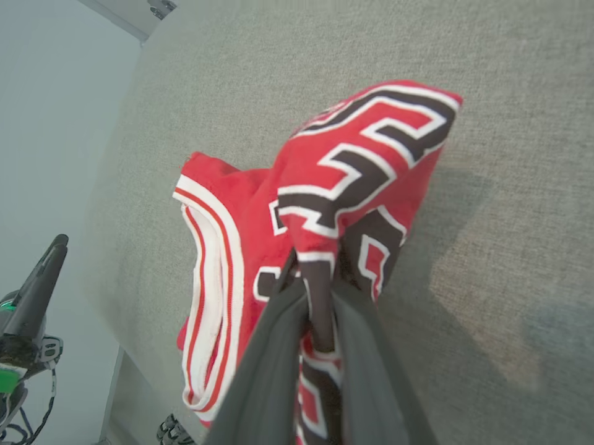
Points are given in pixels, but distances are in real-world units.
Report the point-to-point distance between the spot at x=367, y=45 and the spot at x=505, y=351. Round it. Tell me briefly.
About 7in apart.
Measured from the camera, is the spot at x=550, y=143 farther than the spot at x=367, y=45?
no
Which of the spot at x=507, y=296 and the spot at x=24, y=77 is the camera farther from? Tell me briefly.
Probably the spot at x=24, y=77.
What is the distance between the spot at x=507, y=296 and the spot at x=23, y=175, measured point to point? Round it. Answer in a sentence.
That's roughly 40in.
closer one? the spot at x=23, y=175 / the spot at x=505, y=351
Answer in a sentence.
The spot at x=505, y=351 is closest.
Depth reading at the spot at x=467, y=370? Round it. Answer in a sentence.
I'd estimate 5in.
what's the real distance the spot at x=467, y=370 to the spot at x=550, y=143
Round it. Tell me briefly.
4in
